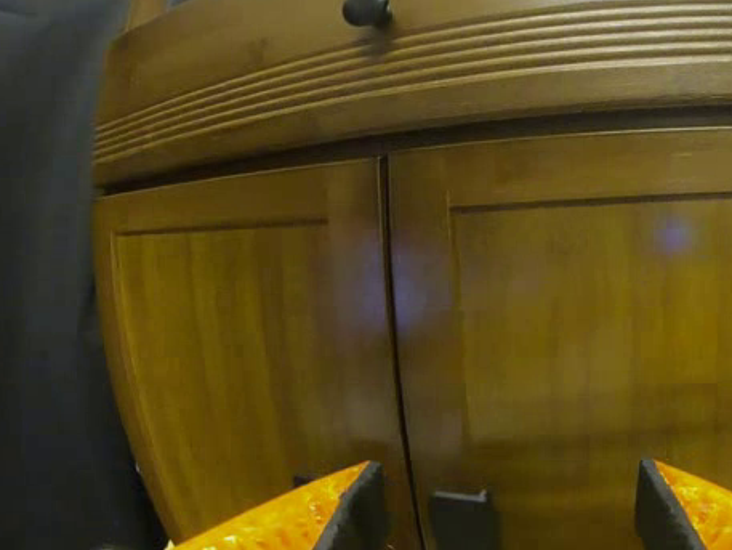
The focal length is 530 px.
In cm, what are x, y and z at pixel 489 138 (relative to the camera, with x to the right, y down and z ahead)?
(5.6, -7.3, 22.9)

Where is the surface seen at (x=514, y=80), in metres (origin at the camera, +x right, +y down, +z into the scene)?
(0.064, -0.101, 0.212)

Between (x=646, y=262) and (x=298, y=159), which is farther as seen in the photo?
(x=298, y=159)

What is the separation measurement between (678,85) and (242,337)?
11.15 inches

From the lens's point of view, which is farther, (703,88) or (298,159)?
(298,159)

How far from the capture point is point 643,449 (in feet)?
0.649

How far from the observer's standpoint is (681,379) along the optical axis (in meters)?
0.185

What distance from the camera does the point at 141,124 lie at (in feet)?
1.116

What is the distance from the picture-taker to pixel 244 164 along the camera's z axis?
0.304 meters

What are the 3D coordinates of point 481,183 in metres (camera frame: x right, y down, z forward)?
(0.051, -0.047, 0.222)

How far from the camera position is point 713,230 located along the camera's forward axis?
172 millimetres

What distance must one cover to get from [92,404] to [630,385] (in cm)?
95.1

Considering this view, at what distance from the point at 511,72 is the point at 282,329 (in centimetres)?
19.9

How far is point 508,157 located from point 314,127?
0.110 metres

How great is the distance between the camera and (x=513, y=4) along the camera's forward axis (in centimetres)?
20.9

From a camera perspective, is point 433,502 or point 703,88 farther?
point 433,502

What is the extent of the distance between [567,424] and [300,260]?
168 mm

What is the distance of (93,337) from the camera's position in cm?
86.9

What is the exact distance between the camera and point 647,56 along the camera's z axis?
181mm

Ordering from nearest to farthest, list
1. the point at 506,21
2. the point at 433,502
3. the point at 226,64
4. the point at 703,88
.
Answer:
the point at 703,88
the point at 506,21
the point at 433,502
the point at 226,64

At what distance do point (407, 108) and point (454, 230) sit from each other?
2.87 inches

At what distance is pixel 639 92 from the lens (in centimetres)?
18.4

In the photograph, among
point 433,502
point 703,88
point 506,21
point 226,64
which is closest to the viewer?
point 703,88
